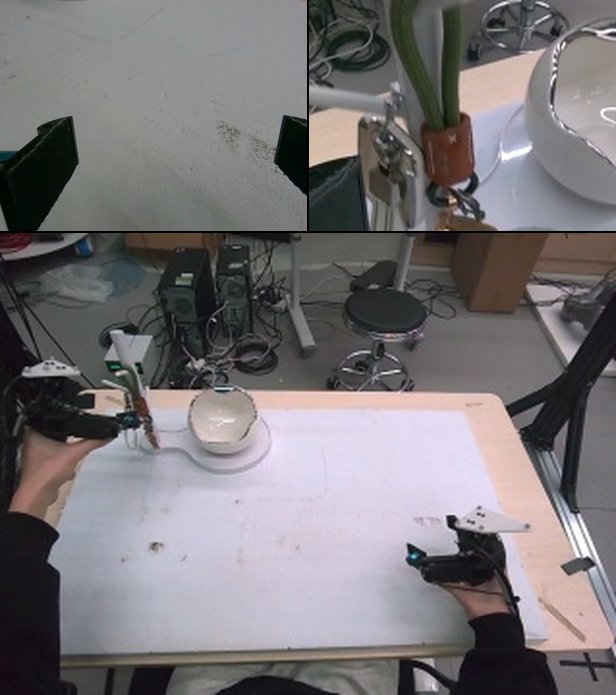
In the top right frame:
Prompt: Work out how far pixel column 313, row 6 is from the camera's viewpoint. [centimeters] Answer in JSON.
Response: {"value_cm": 154.4}

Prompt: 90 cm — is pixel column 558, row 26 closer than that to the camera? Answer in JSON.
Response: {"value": false}

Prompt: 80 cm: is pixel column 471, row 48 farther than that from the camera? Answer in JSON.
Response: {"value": true}

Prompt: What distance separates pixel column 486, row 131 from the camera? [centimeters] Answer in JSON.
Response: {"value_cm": 34.6}

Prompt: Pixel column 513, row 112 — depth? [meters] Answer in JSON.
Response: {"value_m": 0.363}

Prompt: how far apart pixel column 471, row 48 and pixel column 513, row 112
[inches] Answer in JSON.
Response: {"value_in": 45.0}

